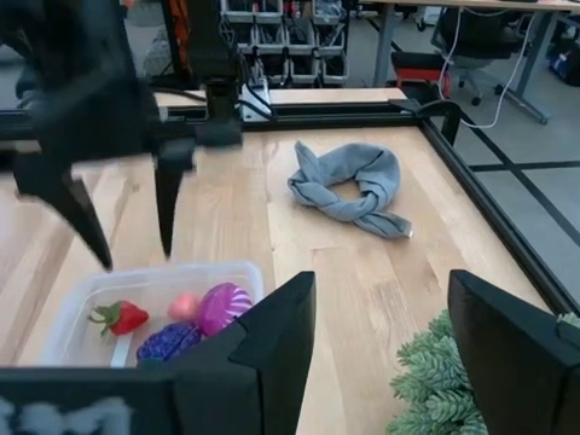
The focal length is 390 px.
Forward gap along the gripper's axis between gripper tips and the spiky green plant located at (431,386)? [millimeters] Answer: ~96 mm
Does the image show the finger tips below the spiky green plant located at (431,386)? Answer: no
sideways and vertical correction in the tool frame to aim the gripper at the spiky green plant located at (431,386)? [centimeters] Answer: right: 4.4 cm; down: 12.7 cm
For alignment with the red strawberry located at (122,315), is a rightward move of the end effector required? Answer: no
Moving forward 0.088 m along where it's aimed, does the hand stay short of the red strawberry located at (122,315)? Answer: yes
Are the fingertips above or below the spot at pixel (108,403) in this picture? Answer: above
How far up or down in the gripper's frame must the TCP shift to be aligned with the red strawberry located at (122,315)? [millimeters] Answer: down: 154 mm
